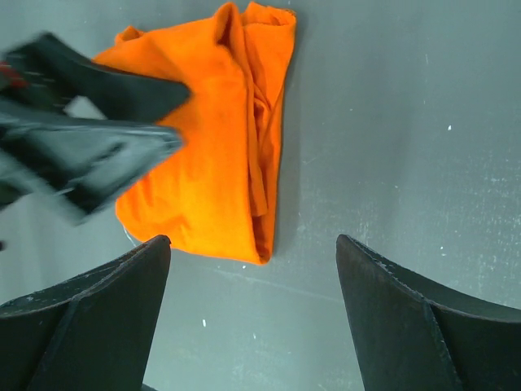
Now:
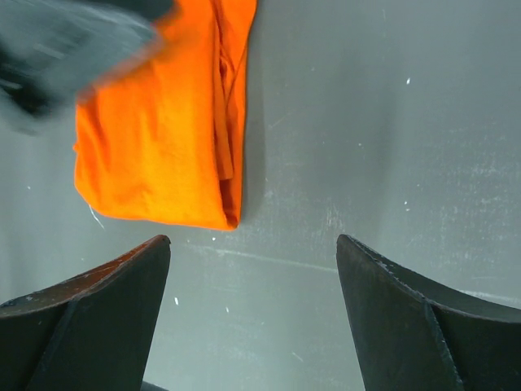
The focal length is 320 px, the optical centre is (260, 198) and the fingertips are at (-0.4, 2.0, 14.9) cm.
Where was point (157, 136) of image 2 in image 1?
[194, 175]
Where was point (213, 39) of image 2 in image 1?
[247, 87]
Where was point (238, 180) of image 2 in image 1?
[272, 214]
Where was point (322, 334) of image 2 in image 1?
[349, 368]
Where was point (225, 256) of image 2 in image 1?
[255, 284]
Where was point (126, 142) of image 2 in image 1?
[166, 177]
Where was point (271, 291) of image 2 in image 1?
[299, 322]
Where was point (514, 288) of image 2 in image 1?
out of view
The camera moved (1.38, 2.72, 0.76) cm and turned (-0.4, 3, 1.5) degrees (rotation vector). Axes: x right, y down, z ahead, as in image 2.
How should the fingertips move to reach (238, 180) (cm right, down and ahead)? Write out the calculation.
Same point in image 1: (272, 214)
Lens distortion: small
Without the rotation = (272, 214) rotated by (0.4, -3, -1.5) degrees = (256, 212)
Shift in y = 212 − 180 = 32 px
Pixels from centre = 212 − 198 = 14 px
Depth = (focal length × move down − pixels from centre × move ahead) ÷ shift = (320 × 2.72 − 14 × 0.76) ÷ 32 = (870.4 − 10.64) ÷ 32 = 859.76 ÷ 32 = 26.9 cm
Right of the camera = (x − centre x) × depth ÷ focal length = (238 − 260) × 26.9 ÷ 320 = -1.8 cm
Down from the camera = (y − centre y) × depth ÷ focal length = (180 − 198) × 26.9 ÷ 320 = -1.5 cm
Offset = (right, down, depth) − fingertips = (-1.8, -1.5, 26.9) − (-0.4, 2.0, 14.9) = (-1.4, -3.5, 12.0) cm
If I closed now, would that point be between the fingertips? no
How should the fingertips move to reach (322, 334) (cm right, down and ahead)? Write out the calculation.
Same point in image 1: (349, 368)
Lens distortion: small
Without the rotation = (349, 368) rotated by (0.4, -3, -1.5) degrees = (335, 361)
Shift in y = 361 − 334 = 27 px
Pixels from centre = 361 − 198 = 163 px
Depth = (focal length × move down − pixels from centre × move ahead) ÷ shift = (320 × 2.72 − 163 × 0.76) ÷ 27 = (870.4 − 123.88) ÷ 27 = 746.52 ÷ 27 = 27.6 cm
Right of the camera = (x − centre x) × depth ÷ focal length = (322 − 260) × 27.6 ÷ 320 = 5.3 cm
Down from the camera = (y − centre y) × depth ÷ focal length = (334 − 198) × 27.6 ÷ 320 = 11.7 cm
Offset = (right, down, depth) − fingertips = (5.3, 11.7, 27.6) − (-0.4, 2.0, 14.9) = (5.7, 9.7, 12.7) cm
If I closed now, would that point be between the fingertips? no
